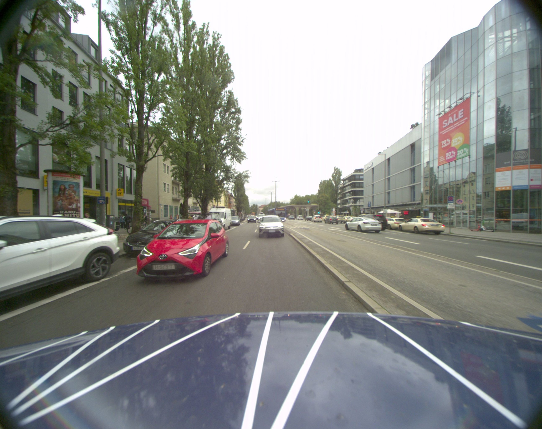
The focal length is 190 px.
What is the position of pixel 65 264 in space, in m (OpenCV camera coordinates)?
(-4.39, 1.02, 4.04)

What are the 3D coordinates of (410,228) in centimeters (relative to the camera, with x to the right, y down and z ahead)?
(1344, 111, 1842)

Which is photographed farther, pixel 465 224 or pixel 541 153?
pixel 465 224

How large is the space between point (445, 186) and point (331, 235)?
79.2 ft

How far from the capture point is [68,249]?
414cm

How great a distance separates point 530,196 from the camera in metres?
21.5

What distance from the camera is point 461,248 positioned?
9.33m

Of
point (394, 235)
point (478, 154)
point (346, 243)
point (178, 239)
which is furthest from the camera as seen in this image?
point (478, 154)

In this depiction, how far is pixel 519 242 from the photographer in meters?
11.3

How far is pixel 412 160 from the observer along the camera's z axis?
4375 cm

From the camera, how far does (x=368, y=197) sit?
68706mm

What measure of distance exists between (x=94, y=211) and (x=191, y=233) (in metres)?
20.6

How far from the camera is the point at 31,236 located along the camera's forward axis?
365 cm

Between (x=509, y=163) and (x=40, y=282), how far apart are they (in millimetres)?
31884

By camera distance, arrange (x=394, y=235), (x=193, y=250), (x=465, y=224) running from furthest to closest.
1. (x=465, y=224)
2. (x=394, y=235)
3. (x=193, y=250)

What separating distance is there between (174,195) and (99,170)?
35.6 metres

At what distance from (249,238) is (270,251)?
5481mm

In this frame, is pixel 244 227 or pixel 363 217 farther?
pixel 244 227

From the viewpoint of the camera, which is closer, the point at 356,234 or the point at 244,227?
the point at 356,234

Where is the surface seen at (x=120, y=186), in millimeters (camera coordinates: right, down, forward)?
(-20488, -4105, 25693)

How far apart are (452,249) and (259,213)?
4265 centimetres

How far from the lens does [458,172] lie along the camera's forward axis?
1104 inches

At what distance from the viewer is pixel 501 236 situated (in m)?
15.2
